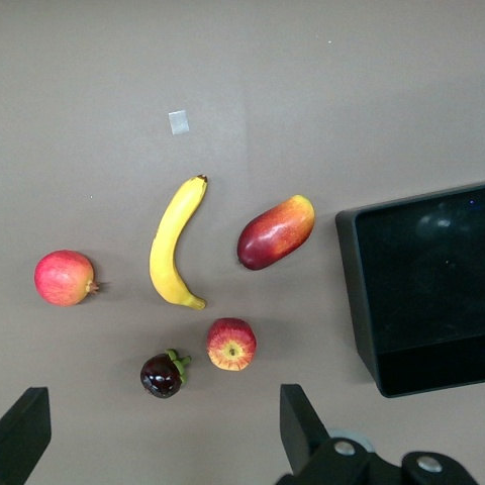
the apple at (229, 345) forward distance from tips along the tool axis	34.5 centimetres
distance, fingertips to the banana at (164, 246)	37.7 centimetres
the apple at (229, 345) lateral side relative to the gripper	right
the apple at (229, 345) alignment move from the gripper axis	right: 5.9 centimetres, down: 9.8 centimetres
